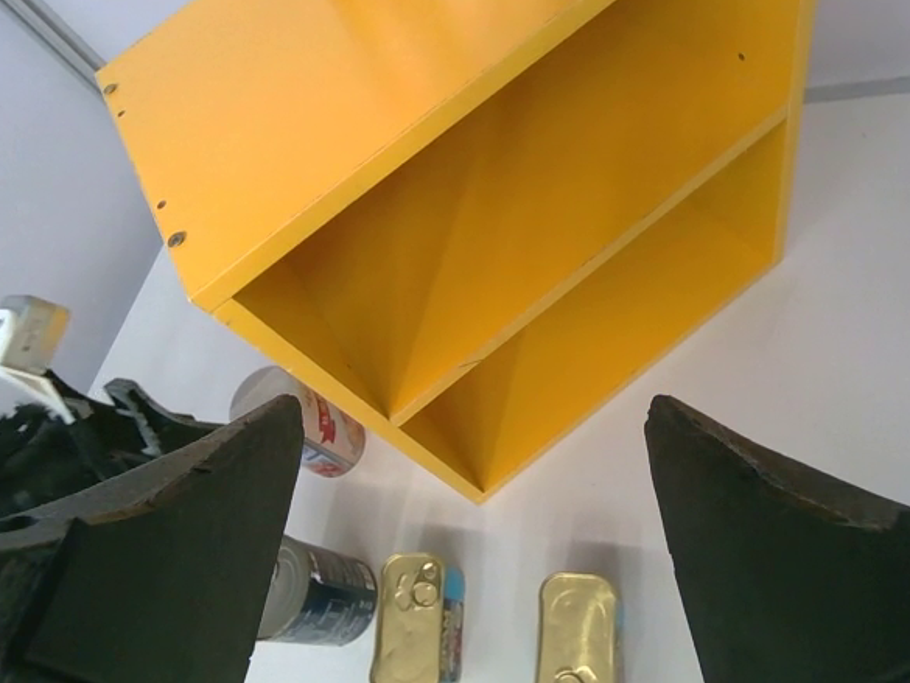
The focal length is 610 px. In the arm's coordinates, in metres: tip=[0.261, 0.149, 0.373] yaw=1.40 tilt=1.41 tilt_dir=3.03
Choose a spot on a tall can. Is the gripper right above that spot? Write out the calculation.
Tall can: pixel (322, 593)
Going straight down, the gripper lands at: (640, 584)
Offset right in the image ≈ -0.222 m
Offset up in the image ≈ -0.006 m
Image right, in the arm's axes = (cos(yaw), sin(yaw)) = (cos(1.40), sin(1.40)) = (0.170, 0.985)
Image up, in the arm's axes = (-sin(yaw), cos(yaw)) = (-0.985, 0.170)
Move = offset right × image right + offset up × image up = -0.222 × (0.170, 0.985) + (-0.006) × (-0.985, 0.170) = (-0.032, -0.220) m
Goal = tip + move = (0.261, 0.149) + (-0.032, -0.220) = (0.229, -0.071) m
Length of the move = √((-0.032)² + (-0.220)²) = 0.222 m
Lined up (within 0.02 m)? 0.222 ≥ 0.02, so no
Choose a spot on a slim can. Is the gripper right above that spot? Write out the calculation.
Slim can: pixel (422, 590)
Going straight down, the gripper lands at: (640, 584)
Offset right in the image ≈ -0.159 m
Offset up in the image ≈ -0.002 m
Image right, in the arm's axes = (cos(yaw), sin(yaw)) = (cos(1.40), sin(1.40)) = (0.170, 0.985)
Image up, in the arm's axes = (-sin(yaw), cos(yaw)) = (-0.985, 0.170)
Move = offset right × image right + offset up × image up = -0.159 × (0.170, 0.985) + (-0.002) × (-0.985, 0.170) = (-0.025, -0.157) m
Goal = tip + move = (0.261, 0.149) + (-0.025, -0.157) = (0.236, -0.008) m
Length of the move = √((-0.025)² + (-0.157)²) = 0.159 m
Lined up (within 0.02 m)? 0.159 ≥ 0.02, so no
